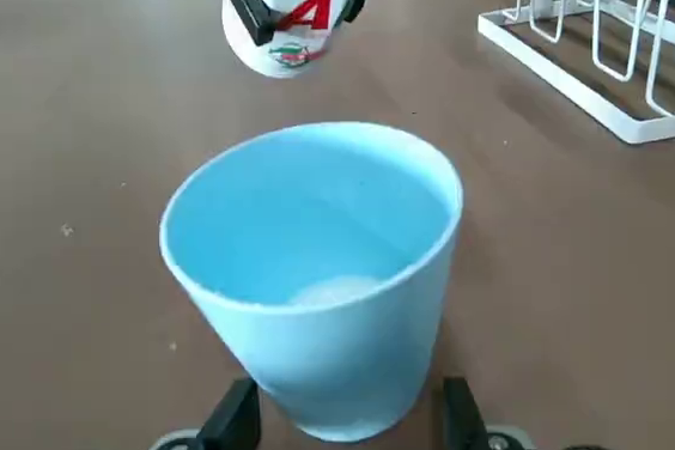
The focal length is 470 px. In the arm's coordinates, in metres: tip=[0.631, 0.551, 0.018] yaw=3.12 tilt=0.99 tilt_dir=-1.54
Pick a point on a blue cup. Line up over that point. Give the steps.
Blue cup: at (308, 239)
Going straight down, the gripper lands at: (357, 408)
Gap right in the picture: about -0.013 m
Gap up in the picture: about 0.037 m
Picture right, in the arm's axes = (cos(yaw), sin(yaw)) = (cos(3.12), sin(3.12)) = (-1.000, 0.022)
Picture up, in the arm's axes = (-sin(yaw), cos(yaw)) = (-0.022, -1.000)
Move = gap right * picture right + gap up * picture up = -0.013 * (-1.000, 0.022) + 0.037 * (-0.022, -1.000) = (0.012, -0.037) m
Target = tip + move = (0.631, 0.551) + (0.012, -0.037) = (0.643, 0.514) m
Length of the move = sqrt(0.012^2 + (-0.037)^2) = 0.039 m
Lined up before moving (within 0.02 m)? 0.039 >= 0.02, so no
